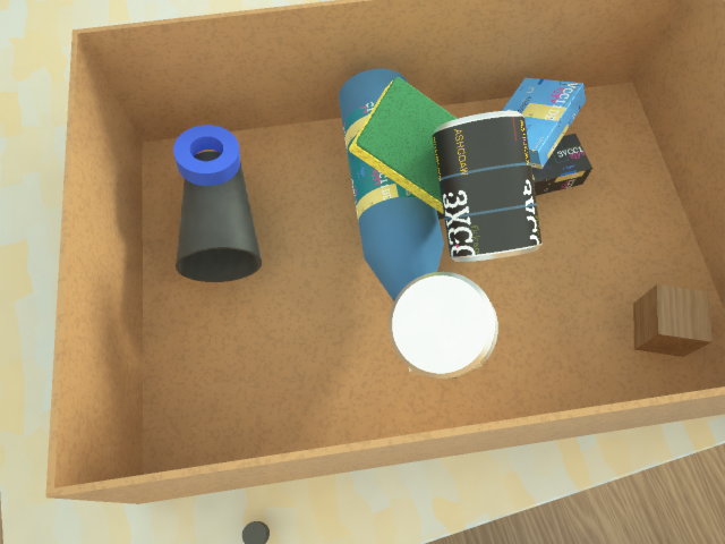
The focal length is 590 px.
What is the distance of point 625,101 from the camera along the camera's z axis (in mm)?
708

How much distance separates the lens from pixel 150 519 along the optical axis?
535mm

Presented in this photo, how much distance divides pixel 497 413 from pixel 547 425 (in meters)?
0.144

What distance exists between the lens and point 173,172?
67.2 cm

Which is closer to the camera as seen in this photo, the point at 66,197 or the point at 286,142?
the point at 66,197

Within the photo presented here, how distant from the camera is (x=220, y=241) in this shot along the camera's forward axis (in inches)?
21.62

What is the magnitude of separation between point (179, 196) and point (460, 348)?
374 millimetres

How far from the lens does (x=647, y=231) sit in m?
0.641

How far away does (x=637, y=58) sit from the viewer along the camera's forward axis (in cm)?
67.9

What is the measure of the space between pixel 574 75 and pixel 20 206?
2.126 feet

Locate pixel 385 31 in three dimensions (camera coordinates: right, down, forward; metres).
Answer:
(0.023, -0.238, 0.586)

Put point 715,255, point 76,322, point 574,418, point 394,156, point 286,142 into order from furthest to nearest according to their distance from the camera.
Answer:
point 286,142, point 715,255, point 394,156, point 76,322, point 574,418

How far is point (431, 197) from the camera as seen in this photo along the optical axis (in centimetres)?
52.1

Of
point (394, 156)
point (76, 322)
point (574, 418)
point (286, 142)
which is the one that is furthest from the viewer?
point (286, 142)

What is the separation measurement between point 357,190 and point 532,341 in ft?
0.758

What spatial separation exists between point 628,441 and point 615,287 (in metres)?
0.155

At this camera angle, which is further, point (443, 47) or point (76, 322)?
point (443, 47)

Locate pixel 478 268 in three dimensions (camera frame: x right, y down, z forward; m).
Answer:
(0.123, -0.004, 0.625)

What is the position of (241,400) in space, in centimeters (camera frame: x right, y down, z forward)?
(-11.7, 12.4, 57.3)

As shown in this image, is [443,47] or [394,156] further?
[443,47]

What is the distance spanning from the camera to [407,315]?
0.475 meters

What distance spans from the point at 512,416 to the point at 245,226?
31.5cm

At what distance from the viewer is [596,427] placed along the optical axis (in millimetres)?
502
